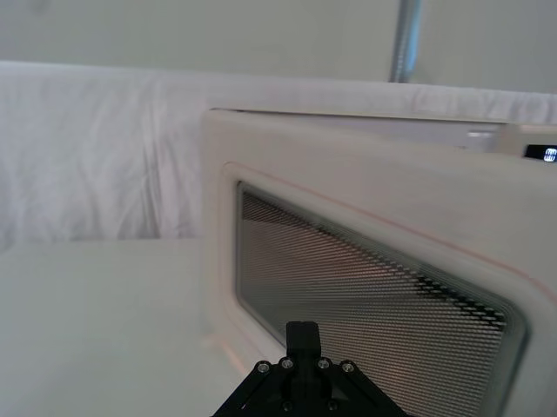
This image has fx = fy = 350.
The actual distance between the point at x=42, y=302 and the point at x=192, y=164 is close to 341 millimetres.
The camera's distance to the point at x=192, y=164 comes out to 675 millimetres.
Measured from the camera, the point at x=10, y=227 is 636 millimetres away.
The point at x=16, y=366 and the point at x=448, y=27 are 1154 millimetres apart.
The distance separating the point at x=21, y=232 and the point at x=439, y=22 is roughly 1116 millimetres.
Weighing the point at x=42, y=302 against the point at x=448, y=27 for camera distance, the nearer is the point at x=42, y=302.
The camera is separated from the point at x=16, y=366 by 351 millimetres.
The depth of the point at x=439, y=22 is 933 millimetres.
